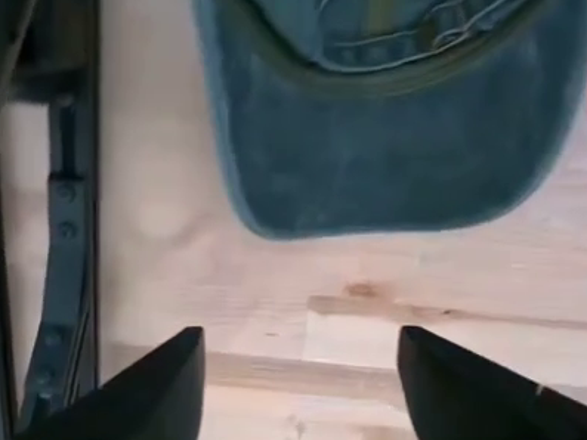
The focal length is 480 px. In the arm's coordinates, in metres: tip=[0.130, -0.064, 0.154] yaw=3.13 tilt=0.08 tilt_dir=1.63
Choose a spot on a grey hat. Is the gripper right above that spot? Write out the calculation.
Grey hat: at (394, 92)
Going straight down, the gripper lands at: (275, 184)
Gap right in the picture ≈ 0.059 m
Gap up in the picture ≈ 0.040 m
Picture right, in the arm's axes = (cos(yaw), sin(yaw)) = (cos(3.13), sin(3.13)) = (-1.000, 0.012)
Picture up, in the arm's axes = (-sin(yaw), cos(yaw)) = (-0.012, -1.000)
Move = gap right × picture right + gap up × picture up = 0.059 × (-1.000, 0.012) + 0.040 × (-0.012, -1.000) = (-0.059, -0.039) m
Goal = tip + move = (0.130, -0.064) + (-0.059, -0.039) = (0.071, -0.103) m
Distance to move = √((-0.059)² + (-0.039)²) = 0.071 m
Lined up (within 0.02 m)? 0.071 ≥ 0.02, so no
